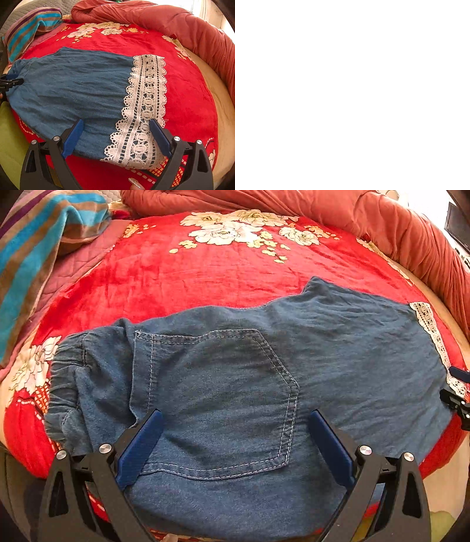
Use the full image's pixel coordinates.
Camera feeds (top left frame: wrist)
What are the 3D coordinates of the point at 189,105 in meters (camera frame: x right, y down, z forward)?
(0.131, 0.016, 0.122)

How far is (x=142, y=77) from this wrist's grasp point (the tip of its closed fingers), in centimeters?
8.3

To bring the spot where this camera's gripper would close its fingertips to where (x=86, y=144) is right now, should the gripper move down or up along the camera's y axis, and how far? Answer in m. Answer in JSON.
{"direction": "down", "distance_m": 0.018}

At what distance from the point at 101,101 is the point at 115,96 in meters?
0.021

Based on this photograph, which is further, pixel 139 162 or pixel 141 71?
pixel 141 71

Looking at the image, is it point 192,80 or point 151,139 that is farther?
point 192,80

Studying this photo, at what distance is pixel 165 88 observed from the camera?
128 millimetres

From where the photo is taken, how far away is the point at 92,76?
15.0 centimetres

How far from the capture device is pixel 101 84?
138 millimetres

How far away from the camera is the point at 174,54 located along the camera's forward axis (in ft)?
0.796

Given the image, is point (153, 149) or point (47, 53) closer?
point (153, 149)

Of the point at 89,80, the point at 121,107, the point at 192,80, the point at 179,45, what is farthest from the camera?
the point at 179,45

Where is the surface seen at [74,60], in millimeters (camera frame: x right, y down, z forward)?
(-101, -86, 185)

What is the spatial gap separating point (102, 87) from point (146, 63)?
10.2 cm

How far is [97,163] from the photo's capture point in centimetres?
8.2

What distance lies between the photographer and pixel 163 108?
0.364 ft

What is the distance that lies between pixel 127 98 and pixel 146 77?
0.055 meters

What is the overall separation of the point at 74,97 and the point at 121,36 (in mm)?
337

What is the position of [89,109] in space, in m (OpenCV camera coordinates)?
(-0.036, 0.017, 0.114)

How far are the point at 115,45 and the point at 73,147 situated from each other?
28.9 centimetres

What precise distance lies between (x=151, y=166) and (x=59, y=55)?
308mm

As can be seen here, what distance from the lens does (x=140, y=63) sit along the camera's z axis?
17.3 cm

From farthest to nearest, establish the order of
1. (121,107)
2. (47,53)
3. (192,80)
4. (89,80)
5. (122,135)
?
(47,53) > (192,80) > (89,80) > (121,107) > (122,135)

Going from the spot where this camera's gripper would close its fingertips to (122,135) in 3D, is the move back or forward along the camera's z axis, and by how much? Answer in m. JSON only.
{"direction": "back", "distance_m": 0.034}

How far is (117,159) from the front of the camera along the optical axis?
0.245ft

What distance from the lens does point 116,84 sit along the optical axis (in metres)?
0.138

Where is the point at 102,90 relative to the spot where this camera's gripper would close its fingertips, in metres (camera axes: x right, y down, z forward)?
(-0.023, -0.045, 0.002)
